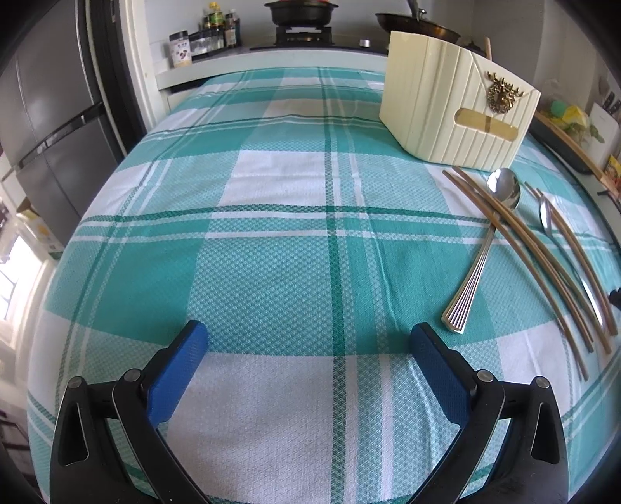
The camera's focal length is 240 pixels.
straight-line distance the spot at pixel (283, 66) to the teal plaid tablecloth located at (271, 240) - 54 centimetres.
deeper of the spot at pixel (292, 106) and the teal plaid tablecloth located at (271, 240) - The spot at pixel (292, 106).
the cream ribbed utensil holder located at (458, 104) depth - 15 centimetres.
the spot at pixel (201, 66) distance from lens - 41 centimetres.
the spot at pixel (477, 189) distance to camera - 18 centimetres.
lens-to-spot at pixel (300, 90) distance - 34 centimetres.
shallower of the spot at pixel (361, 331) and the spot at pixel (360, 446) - The spot at pixel (360, 446).
